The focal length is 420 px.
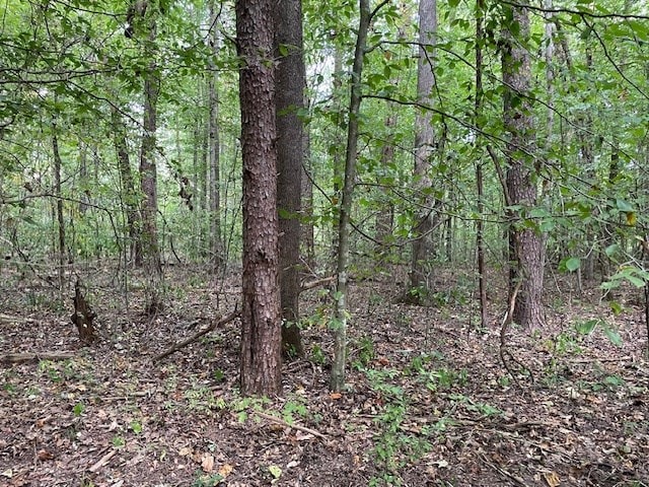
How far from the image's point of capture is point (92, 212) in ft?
18.8

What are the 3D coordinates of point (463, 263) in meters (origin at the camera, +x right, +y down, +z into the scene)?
(3.30, 0.47, 9.95)

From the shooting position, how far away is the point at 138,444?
3143 mm

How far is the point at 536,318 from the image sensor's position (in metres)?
6.20

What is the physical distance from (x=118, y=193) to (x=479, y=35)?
4.46 metres

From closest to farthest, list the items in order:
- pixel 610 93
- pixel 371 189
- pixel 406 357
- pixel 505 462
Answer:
1. pixel 505 462
2. pixel 371 189
3. pixel 406 357
4. pixel 610 93

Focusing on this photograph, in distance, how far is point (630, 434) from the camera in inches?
134

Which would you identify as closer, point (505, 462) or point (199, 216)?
point (505, 462)

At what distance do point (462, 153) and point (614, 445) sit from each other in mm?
2657

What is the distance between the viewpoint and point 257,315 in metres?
3.69

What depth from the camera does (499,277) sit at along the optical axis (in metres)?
9.83

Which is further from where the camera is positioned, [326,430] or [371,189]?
[371,189]

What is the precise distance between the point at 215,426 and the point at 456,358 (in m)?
2.94

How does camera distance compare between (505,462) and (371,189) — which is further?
(371,189)

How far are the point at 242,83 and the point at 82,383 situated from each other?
10.5 ft

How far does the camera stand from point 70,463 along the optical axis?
2.96m

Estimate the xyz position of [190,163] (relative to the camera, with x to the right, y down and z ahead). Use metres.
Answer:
(-5.08, -3.01, 15.90)

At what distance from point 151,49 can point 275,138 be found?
144 cm

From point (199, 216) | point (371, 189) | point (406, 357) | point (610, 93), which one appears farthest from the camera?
point (199, 216)

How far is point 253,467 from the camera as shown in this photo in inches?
118

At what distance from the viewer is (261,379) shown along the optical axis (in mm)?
3764

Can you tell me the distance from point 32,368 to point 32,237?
3.36m

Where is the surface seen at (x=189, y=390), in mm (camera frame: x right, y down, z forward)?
(-1265, 1369, 3930)
